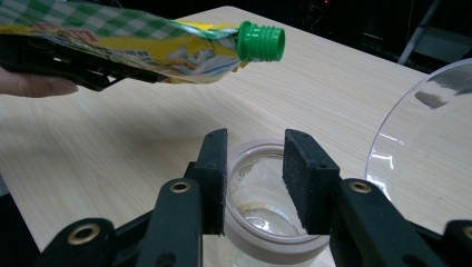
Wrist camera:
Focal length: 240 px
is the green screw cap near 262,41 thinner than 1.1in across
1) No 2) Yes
2) Yes
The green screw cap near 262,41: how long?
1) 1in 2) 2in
1) 1in
